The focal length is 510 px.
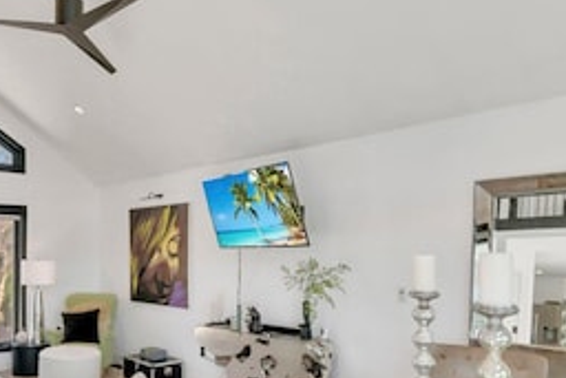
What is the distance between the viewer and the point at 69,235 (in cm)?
646

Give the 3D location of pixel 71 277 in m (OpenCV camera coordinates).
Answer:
(-2.86, 1.20, 6.42)

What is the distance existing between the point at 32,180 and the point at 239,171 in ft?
9.64

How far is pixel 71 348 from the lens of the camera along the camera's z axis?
4.87 meters

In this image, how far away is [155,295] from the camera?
5.87 m

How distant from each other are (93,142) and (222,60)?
2.54 metres

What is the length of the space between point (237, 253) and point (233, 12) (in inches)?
96.5

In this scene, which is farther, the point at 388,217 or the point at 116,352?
the point at 116,352

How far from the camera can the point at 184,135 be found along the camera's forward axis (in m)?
5.02

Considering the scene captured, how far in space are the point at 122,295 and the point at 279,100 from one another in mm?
3618

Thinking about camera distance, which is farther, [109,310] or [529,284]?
[109,310]

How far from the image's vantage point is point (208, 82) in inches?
166

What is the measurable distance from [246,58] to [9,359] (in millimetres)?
4610

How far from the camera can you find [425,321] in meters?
2.56

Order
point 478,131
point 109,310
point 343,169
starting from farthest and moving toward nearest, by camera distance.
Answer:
1. point 109,310
2. point 343,169
3. point 478,131

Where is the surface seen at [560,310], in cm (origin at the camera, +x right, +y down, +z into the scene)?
(165, 78, 332)

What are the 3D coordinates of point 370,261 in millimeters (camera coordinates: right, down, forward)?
(655, 619, 4187)

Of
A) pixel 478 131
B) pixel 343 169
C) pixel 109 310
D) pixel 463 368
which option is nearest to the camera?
pixel 463 368

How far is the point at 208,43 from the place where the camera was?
384cm

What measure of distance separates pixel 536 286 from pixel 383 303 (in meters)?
1.07

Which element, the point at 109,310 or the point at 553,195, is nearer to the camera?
the point at 553,195

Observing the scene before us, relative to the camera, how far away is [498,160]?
3643 millimetres

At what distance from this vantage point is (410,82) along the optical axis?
12.1 feet
